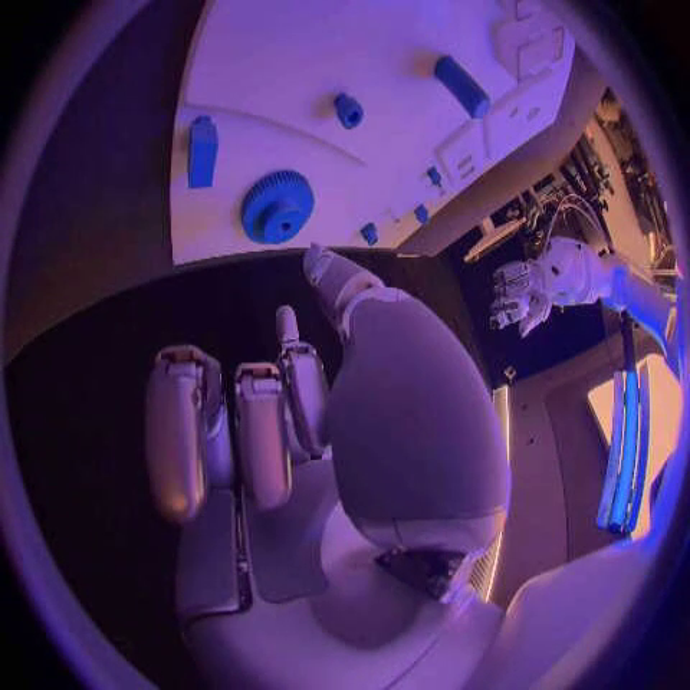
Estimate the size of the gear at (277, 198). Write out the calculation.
Actual span ≈ 4.7 cm
Opposite edges: (277, 173), (277, 243)
Apparent span = 243 - 173 = 70 px
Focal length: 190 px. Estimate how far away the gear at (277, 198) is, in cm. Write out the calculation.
Depth = focal length · actual span / apparent span = 190 · 4.7 / 70 = 12.8 cm
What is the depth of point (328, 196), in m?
0.159
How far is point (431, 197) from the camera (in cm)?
24.5
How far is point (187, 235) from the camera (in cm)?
10.8
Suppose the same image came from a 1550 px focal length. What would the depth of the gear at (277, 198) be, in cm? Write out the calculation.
Depth = focal length · actual span / apparent span = 1550 · 4.7 / 70 = 104.1 cm
